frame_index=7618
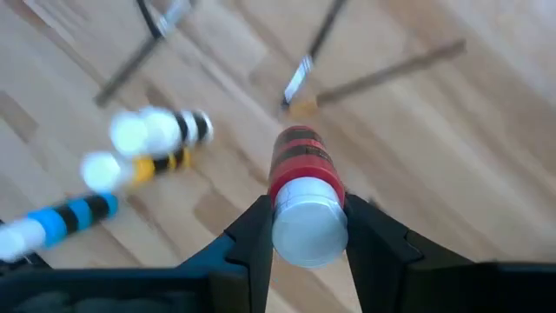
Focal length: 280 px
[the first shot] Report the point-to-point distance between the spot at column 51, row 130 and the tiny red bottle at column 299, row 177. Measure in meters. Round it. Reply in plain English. A straight line from the spot at column 51, row 130 to the tiny red bottle at column 299, row 177 would be 0.33 m long.
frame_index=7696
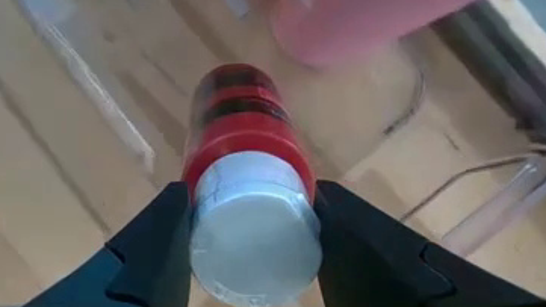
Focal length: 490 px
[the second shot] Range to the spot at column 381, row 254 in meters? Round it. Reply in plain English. The camera is separated from the spot at column 381, row 254 by 0.07 m.
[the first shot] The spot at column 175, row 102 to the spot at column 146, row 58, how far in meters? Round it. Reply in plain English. A string stretched from the spot at column 175, row 102 to the spot at column 146, row 58 would measure 0.05 m.
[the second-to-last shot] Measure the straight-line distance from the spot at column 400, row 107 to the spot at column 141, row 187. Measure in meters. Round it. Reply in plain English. distance from the spot at column 400, row 107 to the spot at column 141, row 187 is roughly 0.27 m
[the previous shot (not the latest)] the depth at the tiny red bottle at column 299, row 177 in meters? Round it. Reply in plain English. The distance from the camera to the tiny red bottle at column 299, row 177 comes out to 0.11 m.
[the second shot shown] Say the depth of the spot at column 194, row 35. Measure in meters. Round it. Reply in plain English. From where the picture was taken, the spot at column 194, row 35 is about 0.24 m away.
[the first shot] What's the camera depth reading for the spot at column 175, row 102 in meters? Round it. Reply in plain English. Along the camera's viewing axis, the spot at column 175, row 102 is 0.28 m out.
